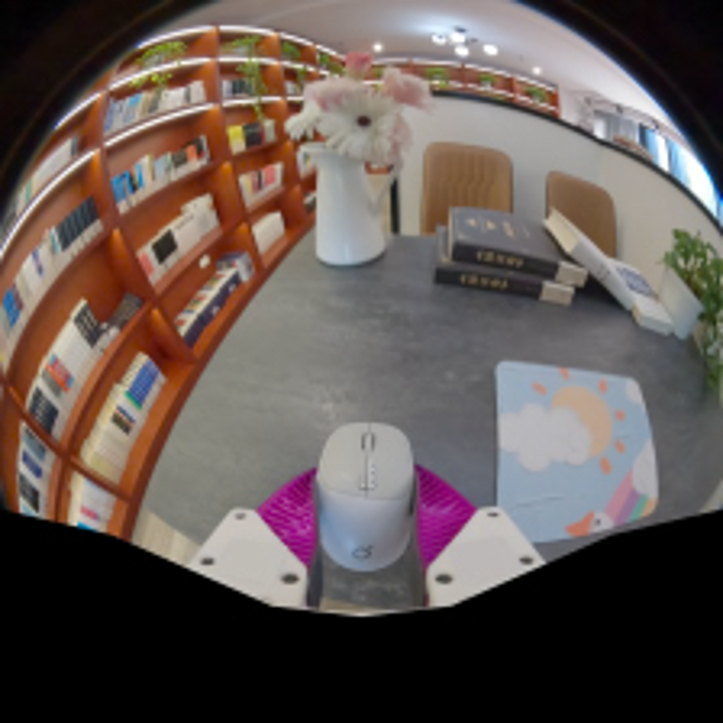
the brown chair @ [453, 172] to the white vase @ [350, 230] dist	35.8 inches.
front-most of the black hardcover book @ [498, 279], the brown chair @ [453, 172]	The black hardcover book.
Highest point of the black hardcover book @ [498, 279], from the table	1.2 inches.
